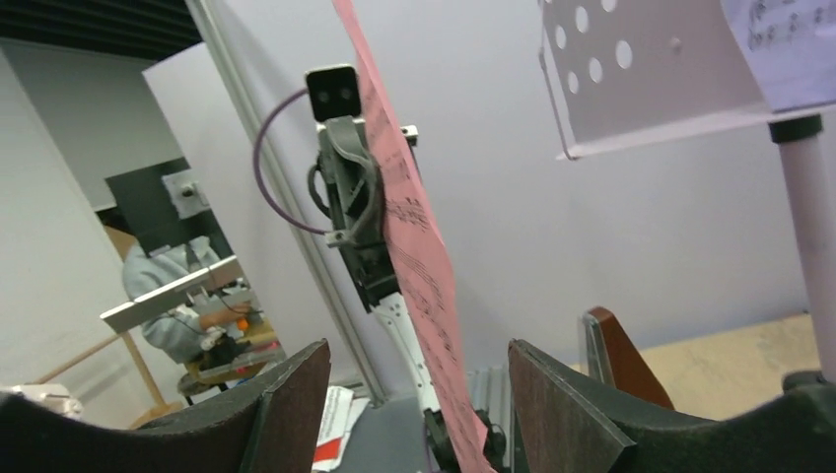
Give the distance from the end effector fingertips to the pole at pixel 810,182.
I estimate 25.8 cm.

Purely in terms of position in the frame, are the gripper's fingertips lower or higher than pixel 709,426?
The gripper's fingertips are higher in the frame.

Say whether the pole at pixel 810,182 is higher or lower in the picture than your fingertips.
In the picture, the pole at pixel 810,182 appears higher than the fingertips.

